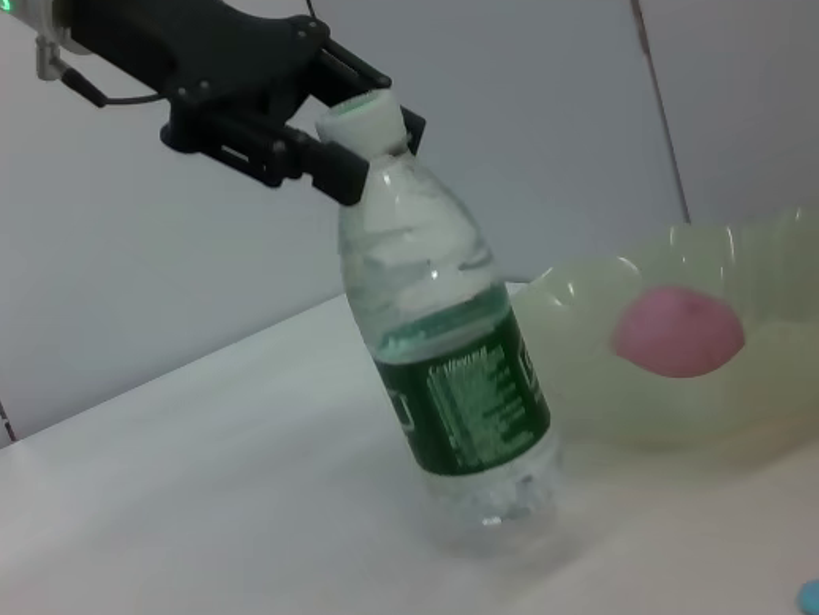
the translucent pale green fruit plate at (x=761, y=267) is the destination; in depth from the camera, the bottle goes farther
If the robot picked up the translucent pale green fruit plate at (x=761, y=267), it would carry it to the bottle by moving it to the left in the frame.
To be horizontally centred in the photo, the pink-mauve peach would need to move left.
